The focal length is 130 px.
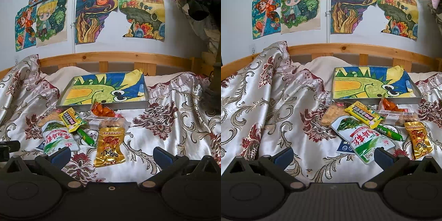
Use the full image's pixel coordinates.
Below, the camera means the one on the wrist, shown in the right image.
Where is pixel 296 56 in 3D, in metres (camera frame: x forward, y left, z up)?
(0.669, 0.206, 0.315)

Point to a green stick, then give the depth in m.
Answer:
(389, 132), 0.298 m

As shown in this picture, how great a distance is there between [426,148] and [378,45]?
61.4cm

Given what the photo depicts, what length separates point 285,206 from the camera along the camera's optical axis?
0.129ft

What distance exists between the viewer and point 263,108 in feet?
1.014

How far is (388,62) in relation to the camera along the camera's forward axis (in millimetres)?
613

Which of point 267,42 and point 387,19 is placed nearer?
point 387,19

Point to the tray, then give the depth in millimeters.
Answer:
[377,100], 414 millimeters

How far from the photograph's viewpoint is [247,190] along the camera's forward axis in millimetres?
44

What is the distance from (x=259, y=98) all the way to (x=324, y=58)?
15.60 inches

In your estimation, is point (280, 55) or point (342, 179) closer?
point (342, 179)

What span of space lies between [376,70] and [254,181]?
0.644m

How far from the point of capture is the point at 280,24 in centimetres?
61.2

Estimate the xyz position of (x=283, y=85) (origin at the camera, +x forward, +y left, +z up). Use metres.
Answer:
(0.478, 0.193, 0.104)

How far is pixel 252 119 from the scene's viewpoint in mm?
282

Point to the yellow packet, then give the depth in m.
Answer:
(364, 114), 0.343 m

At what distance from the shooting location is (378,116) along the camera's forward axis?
0.330 meters

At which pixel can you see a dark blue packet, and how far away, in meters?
(344,148), 0.274 meters

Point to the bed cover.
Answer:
(253,105)

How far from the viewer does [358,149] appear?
250 mm

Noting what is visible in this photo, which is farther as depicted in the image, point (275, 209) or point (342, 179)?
point (342, 179)

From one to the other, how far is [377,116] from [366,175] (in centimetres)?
17.5
